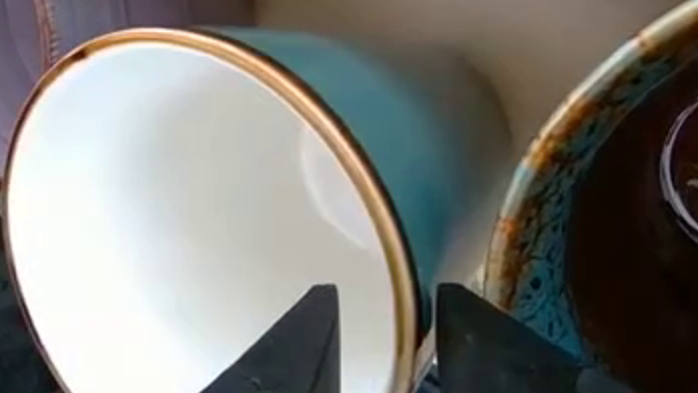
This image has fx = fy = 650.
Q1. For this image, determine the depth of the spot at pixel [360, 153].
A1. It's 104mm away.

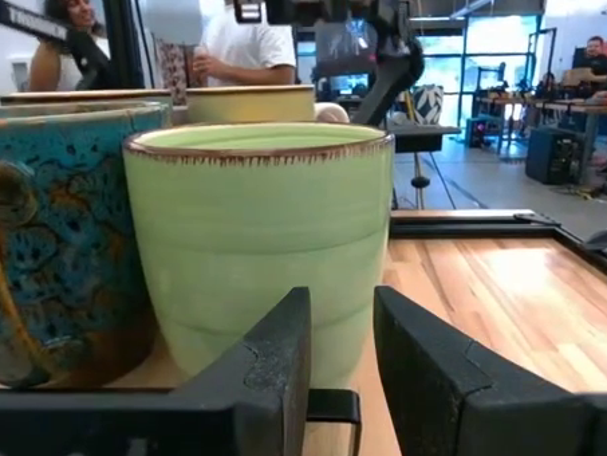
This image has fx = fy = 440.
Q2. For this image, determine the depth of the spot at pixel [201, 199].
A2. It's 110mm away.

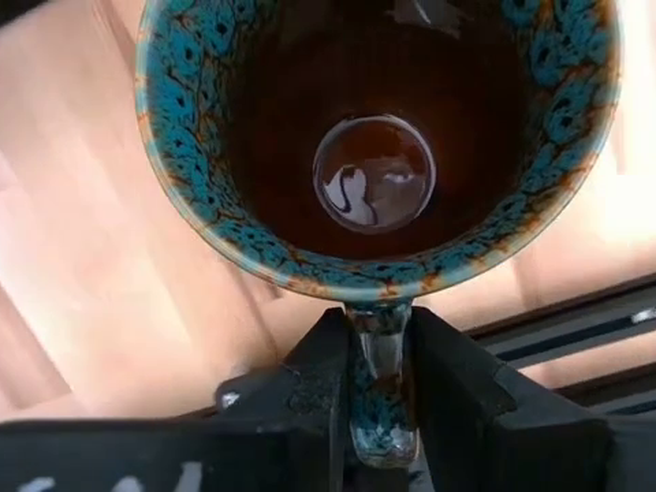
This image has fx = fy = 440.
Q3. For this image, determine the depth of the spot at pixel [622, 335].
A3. It's 226mm away.

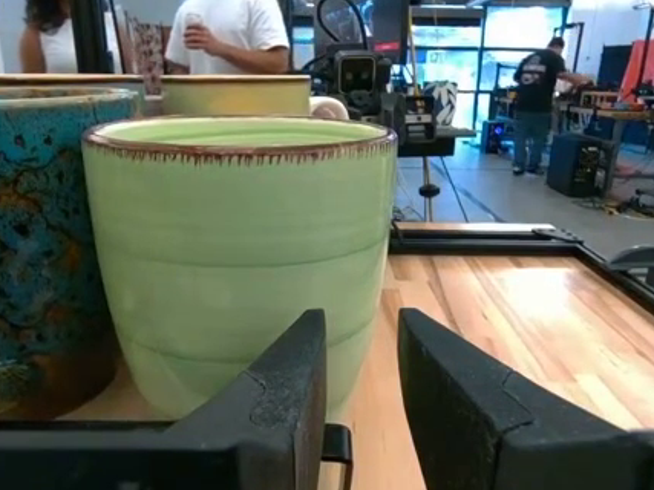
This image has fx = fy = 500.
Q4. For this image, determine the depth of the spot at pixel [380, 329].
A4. It's 551mm away.

